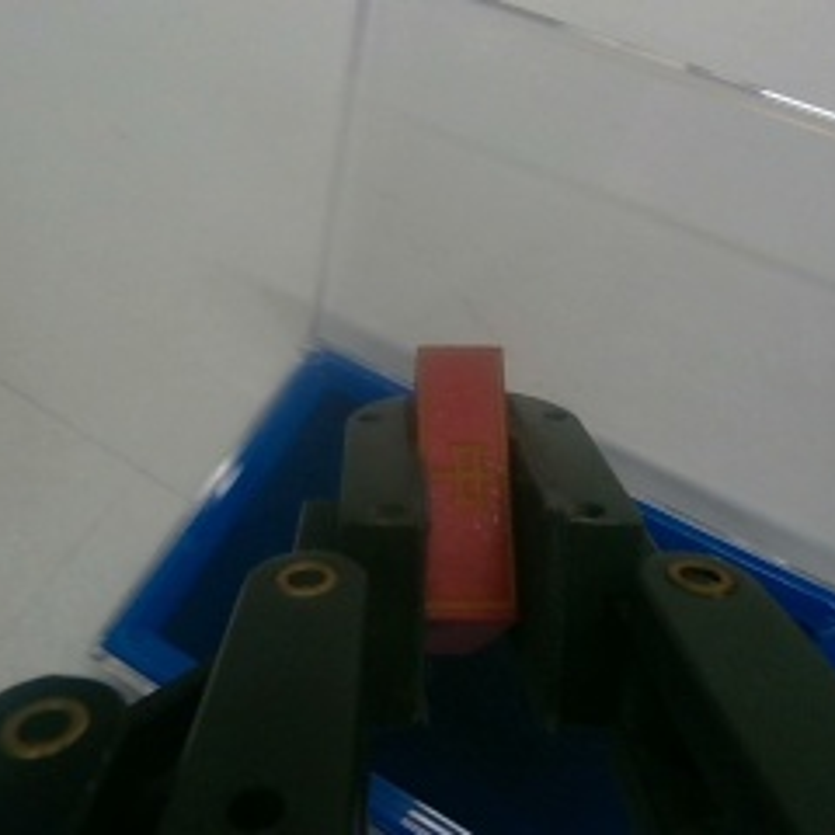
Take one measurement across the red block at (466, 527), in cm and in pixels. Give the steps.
Real size ≈ 4.0 cm
Endpoints: (458, 351), (473, 650)
Size in pixels = √((473 − 458)² + (650 − 351)²) = 299 px
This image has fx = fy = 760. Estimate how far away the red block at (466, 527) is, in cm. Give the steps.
Depth = focal length × real size ÷ size in pixels = 760 × 4.0 ÷ 299 = 10.2 cm
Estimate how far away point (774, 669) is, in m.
0.058
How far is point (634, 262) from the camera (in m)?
0.215
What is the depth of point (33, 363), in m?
0.203
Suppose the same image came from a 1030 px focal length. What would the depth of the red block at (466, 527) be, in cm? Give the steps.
Depth = focal length × real size ÷ size in pixels = 1030 × 4.0 ÷ 299 = 13.8 cm
